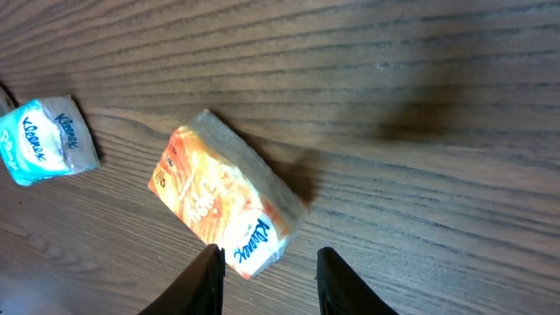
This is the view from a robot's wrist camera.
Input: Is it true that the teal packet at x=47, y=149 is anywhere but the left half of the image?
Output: No.
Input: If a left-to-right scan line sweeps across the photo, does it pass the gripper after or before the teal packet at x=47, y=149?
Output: After.
